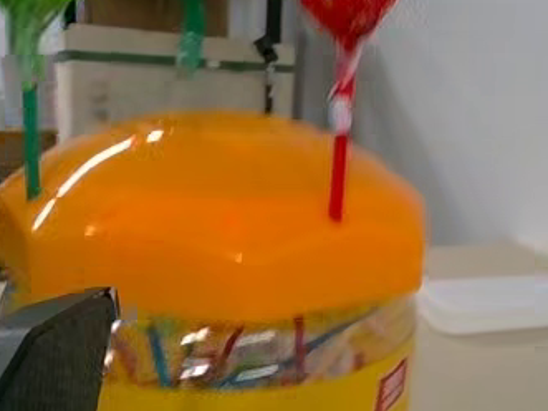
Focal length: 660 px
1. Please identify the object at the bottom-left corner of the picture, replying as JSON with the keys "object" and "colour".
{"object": "gripper finger", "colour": "black"}
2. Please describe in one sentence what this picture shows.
A close-up view shows a large clear container with a glossy orange lid and a yellow label, with a green and a red item on sticks standing up from the lid, in front of pale boxes and a light wall.
3. How far does the camera sit from the jar seen at (224, 368)?
16.7 centimeters.
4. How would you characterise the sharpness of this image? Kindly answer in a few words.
Soft and somewhat blurry.
